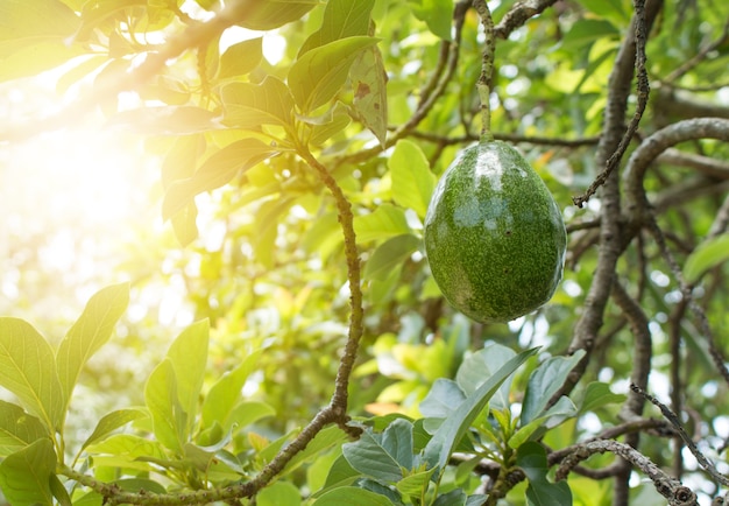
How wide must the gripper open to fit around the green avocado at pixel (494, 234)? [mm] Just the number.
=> 93
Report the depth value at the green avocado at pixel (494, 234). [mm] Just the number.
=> 715
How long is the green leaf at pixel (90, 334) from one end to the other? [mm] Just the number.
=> 98
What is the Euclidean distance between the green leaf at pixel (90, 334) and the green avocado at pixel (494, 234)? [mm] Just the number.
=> 295
